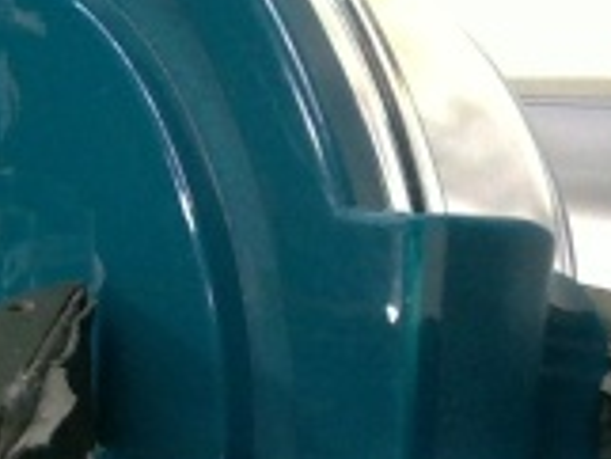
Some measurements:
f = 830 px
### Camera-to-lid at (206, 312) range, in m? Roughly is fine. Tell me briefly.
0.08 m.

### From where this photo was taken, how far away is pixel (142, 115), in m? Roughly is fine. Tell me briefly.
That's 0.09 m.

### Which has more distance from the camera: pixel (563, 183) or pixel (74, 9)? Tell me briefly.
The farther one is pixel (563, 183).

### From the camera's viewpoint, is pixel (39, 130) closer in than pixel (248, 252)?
no

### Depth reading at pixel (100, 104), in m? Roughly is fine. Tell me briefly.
I'd estimate 0.09 m.

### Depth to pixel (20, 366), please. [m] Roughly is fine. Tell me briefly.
Maybe 0.07 m.

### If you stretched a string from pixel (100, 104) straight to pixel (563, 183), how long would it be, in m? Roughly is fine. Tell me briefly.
About 0.21 m, straight-line.

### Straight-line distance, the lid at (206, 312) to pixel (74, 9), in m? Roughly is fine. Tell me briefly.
Looks like 0.04 m.

